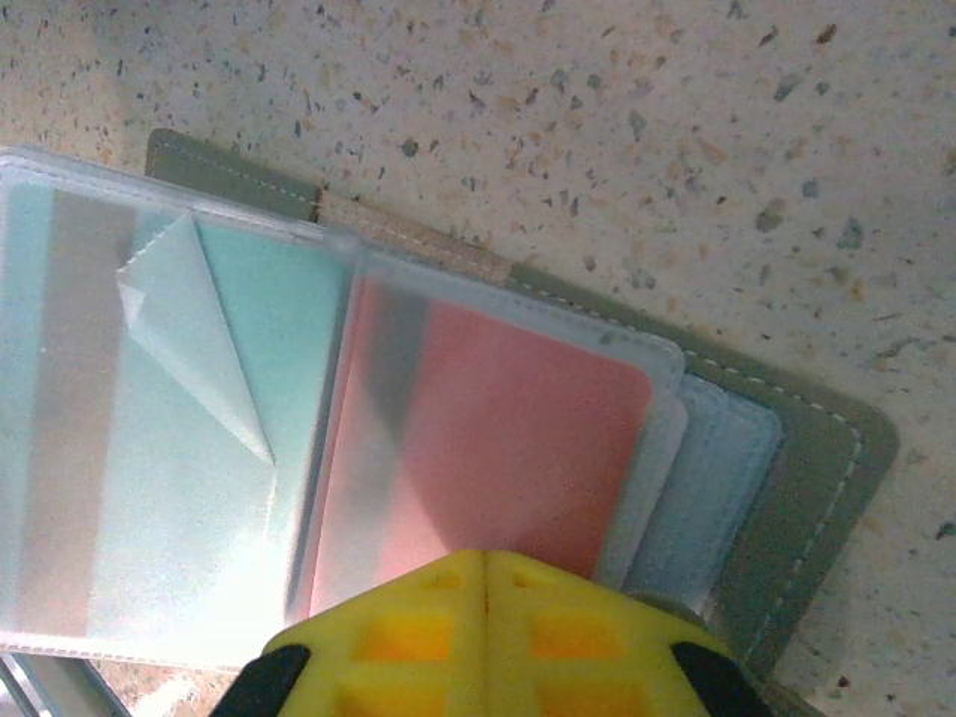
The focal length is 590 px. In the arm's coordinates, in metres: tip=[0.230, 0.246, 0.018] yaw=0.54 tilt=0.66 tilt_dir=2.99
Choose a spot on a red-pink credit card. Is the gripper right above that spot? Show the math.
Red-pink credit card: pixel (508, 450)
Going straight down, the gripper lands at: (520, 559)
Offset right in the picture: about 0.004 m
Offset up in the picture: about 0.022 m
Picture right, in the arm's axes = (cos(yaw), sin(yaw)) = (cos(0.54), sin(0.54)) = (0.858, 0.514)
Picture up, in the arm's axes = (-sin(yaw), cos(yaw)) = (-0.514, 0.858)
Move = offset right * picture right + offset up * picture up = 0.004 * (0.858, 0.514) + 0.022 * (-0.514, 0.858) = (-0.008, 0.021) m
New position = tip + move = (0.230, 0.246) + (-0.008, 0.021) = (0.222, 0.267) m
Length of the move = sqrt((-0.008)^2 + 0.021^2) = 0.022 m
Lined up (within 0.02 m)? 0.022 >= 0.02, so no
